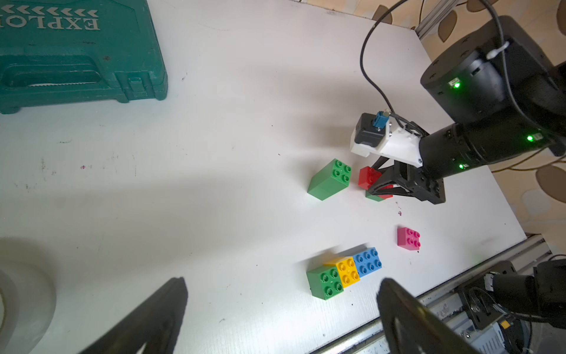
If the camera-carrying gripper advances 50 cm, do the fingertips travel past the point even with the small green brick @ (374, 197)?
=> yes
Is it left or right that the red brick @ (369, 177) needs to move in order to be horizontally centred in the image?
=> left
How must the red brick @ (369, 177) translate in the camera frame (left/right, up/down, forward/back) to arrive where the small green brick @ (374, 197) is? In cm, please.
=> right by 1.7, then down by 3.5, then forward by 1.5
